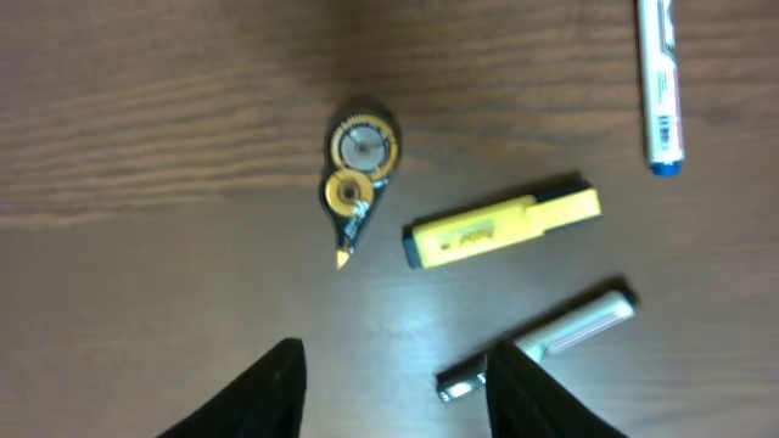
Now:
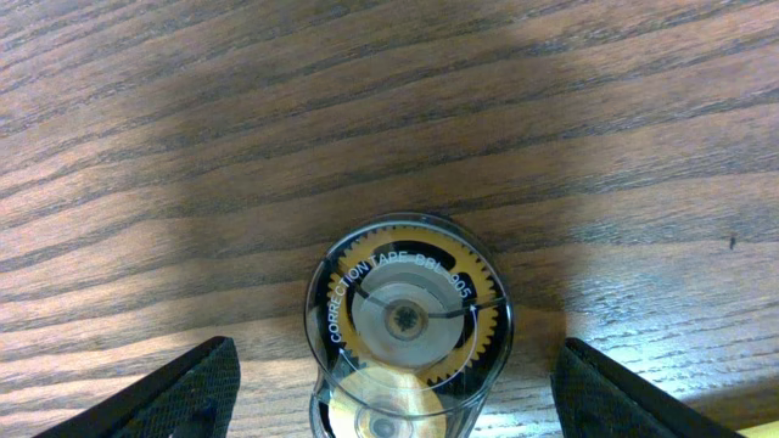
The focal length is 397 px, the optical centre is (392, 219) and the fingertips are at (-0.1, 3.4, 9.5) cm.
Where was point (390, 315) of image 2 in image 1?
[356, 147]
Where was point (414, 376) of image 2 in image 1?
[362, 173]
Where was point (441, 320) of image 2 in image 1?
[375, 148]
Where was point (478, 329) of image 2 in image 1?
[388, 155]
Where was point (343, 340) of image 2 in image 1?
[336, 156]
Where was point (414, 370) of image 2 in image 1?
[362, 170]
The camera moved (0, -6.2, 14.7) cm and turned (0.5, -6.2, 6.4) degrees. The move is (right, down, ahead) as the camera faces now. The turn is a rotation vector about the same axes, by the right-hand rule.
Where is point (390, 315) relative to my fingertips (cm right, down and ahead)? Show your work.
Match in image 1: (356, 147)
Lens distortion: small
With the camera's turn undone = (356, 147) rotated by (-0.5, 6.2, -6.4) degrees = (391, 153)
Disparity in y = 153 - 315 = -162 px
Pixels from centre = 153 - 219 = -66 px
Depth = (focal length * move down - pixels from centre * move ahead) / disparity = (397 * (-6.2) - (-66) * 14.7) / (-162) = (-2461.4 - (-970.2)) / (-162) = -1491.2 / (-162) = 9.2 cm
Right of the camera = (x - centre x) * depth / focal length = (390 - 392) * 9.2 / 397 = 0.0 cm
Down from the camera = (y - centre y) * depth / focal length = (315 - 219) * 9.2 / 397 = 2.2 cm
Offset = (right, down, depth) - fingertips = (0.0, 2.2, 9.2) - (-0.1, 3.4, 9.5) = (0.1, -1.2, -0.3) cm
Between the fingers? maybe
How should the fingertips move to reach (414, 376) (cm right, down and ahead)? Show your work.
Match in image 1: (362, 173)
Lens distortion: small
With the camera's turn undone = (362, 173) rotated by (-0.5, 6.2, -6.4) degrees = (400, 178)
Disparity in y = 178 - 376 = -198 px
Pixels from centre = 178 - 219 = -41 px
Depth = (focal length * move down - pixels from centre * move ahead) / disparity = (397 * (-6.2) - (-41) * 14.7) / (-198) = (-2461.4 - (-602.7)) / (-198) = -1858.7 / (-198) = 9.4 cm
Right of the camera = (x - centre x) * depth / focal length = (414 - 392) * 9.4 / 397 = 0.5 cm
Down from the camera = (y - centre y) * depth / focal length = (376 - 219) * 9.4 / 397 = 3.7 cm
Offset = (right, down, depth) - fingertips = (0.5, 3.7, 9.4) - (-0.1, 3.4, 9.5) = (0.6, 0.3, -0.1) cm
Between the fingers? yes
